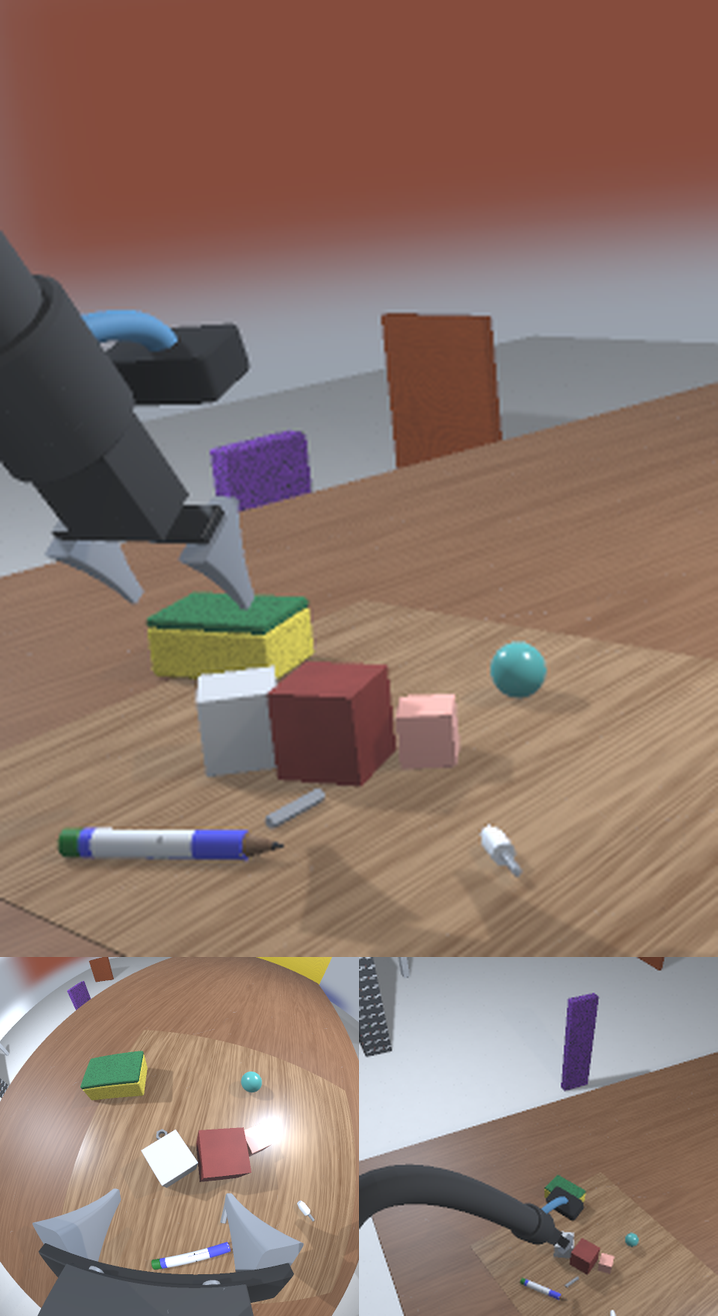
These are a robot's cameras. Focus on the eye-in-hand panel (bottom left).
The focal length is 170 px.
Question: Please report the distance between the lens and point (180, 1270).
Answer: 15.7 cm

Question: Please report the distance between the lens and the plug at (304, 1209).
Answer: 16.3 cm

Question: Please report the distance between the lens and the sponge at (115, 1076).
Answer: 20.4 cm

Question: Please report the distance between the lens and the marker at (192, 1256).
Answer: 15.3 cm

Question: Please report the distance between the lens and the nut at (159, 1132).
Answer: 21.1 cm

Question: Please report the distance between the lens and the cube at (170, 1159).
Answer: 16.2 cm

